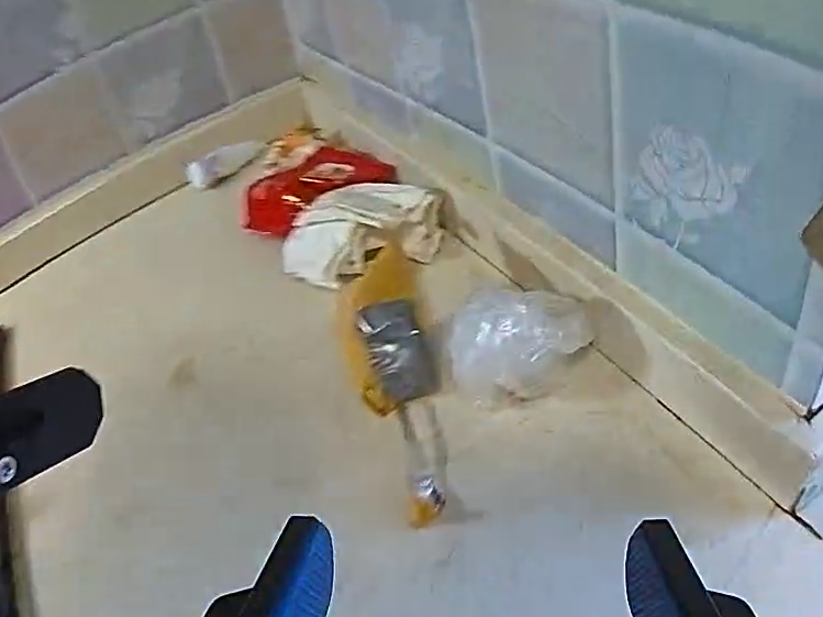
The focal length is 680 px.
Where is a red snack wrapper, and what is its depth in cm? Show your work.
Pixel: (274, 199)
Endpoints: (244, 221), (373, 156)
Span in the image = √((373 − 244)² + (221 − 156)²) = 144 px
Real span ≈ 9.9 cm
Depth = focal length × real span ÷ span in the image = 680 × 9.9 ÷ 144 = 46.8 cm
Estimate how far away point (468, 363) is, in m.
0.322
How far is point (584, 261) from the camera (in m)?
0.336
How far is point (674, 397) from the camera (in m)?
0.304
